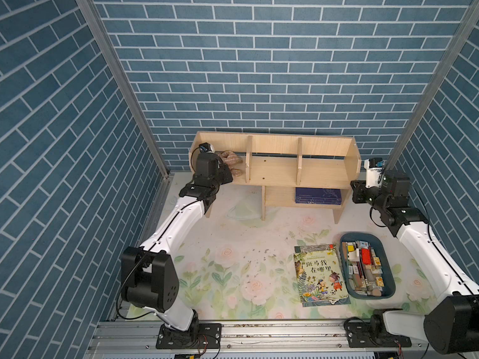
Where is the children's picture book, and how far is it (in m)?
(322, 283), 0.853 m
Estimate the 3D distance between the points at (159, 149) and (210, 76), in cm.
47.5
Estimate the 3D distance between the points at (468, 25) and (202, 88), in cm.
93.3
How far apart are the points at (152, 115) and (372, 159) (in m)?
0.91
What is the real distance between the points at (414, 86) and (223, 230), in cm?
98.5
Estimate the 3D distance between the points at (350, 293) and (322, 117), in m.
0.72
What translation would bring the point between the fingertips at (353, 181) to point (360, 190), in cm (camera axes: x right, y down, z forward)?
-1.5, 3.4, -10.1
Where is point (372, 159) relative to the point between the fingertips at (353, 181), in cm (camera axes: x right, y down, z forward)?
1.7, -6.3, -11.8
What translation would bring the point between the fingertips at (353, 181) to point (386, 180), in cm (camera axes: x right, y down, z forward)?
1.5, 0.6, -20.0
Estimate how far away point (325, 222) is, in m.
1.04
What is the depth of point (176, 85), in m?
0.91
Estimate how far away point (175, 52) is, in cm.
82.7
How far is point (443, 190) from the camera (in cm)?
87.3
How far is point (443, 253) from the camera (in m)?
0.48
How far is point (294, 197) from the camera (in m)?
0.95
